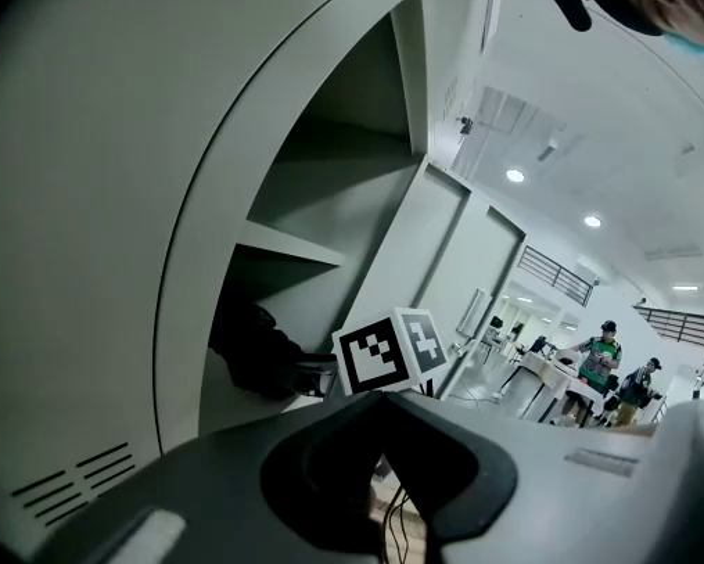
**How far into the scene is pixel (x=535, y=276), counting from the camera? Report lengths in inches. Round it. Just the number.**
161

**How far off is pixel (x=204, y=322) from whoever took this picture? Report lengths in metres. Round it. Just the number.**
0.09

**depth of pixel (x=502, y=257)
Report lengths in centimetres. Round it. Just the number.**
33

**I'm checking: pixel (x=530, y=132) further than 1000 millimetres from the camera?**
Yes.

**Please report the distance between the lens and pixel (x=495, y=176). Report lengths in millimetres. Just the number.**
4065

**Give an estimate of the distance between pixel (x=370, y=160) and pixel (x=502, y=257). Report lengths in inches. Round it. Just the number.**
12

